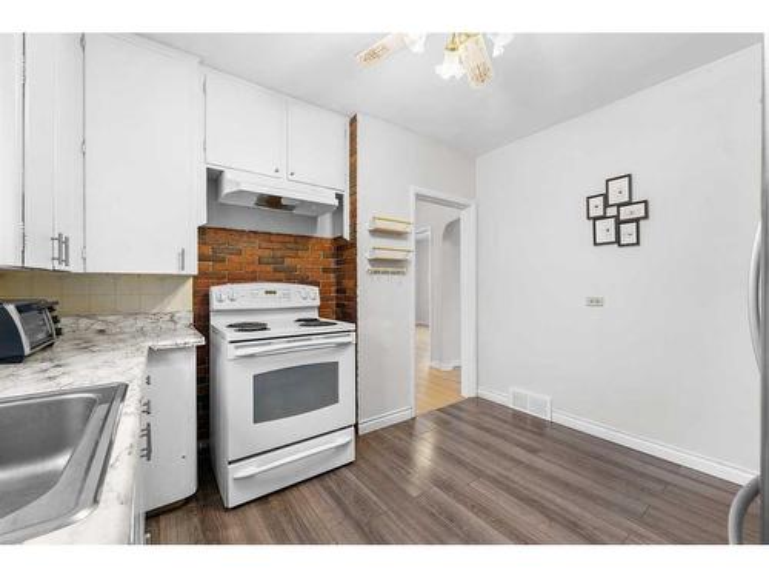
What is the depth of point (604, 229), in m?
2.455
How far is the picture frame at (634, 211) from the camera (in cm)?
230.5
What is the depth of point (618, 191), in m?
2.379
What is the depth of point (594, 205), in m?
2.504
